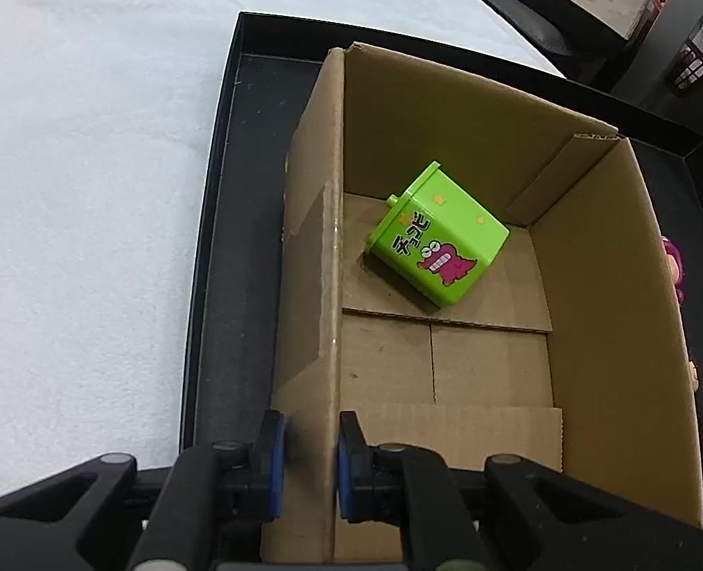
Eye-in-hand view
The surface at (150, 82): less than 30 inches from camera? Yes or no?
yes
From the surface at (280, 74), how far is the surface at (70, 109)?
around 5.4 inches
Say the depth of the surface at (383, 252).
around 9.4 inches
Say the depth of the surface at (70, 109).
around 10.6 inches
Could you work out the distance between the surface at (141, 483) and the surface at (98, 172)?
around 8.7 inches
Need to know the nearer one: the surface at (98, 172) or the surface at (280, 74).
the surface at (98, 172)
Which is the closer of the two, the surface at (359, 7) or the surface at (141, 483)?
the surface at (141, 483)
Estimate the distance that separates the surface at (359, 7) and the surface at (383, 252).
around 10.0 inches
